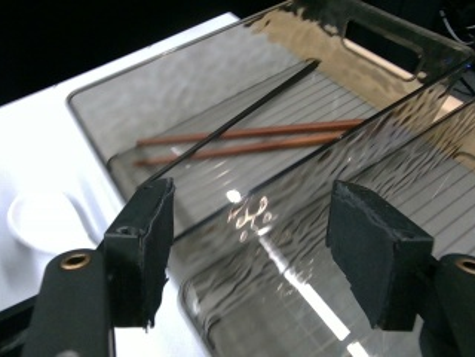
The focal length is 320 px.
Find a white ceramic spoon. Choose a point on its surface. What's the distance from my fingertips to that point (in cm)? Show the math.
Where the fingertips would meet: pixel (244, 197), depth ≈ 11.2 cm
White ceramic spoon: pixel (45, 225), depth ≈ 25.1 cm
Forward = object depth - fingertip depth = 25.1 - 11.2 = 13.9 cm
Right of the fingertips ≈ -14.5 cm
Down from the fingertips ≈ 3.0 cm
Total distance = √(forward² + right² + down²) = √(13.9² + (-14.5)² + 3.0²) = 20.3 cm
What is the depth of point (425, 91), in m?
0.21
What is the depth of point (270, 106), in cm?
32.1
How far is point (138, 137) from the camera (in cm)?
30.2
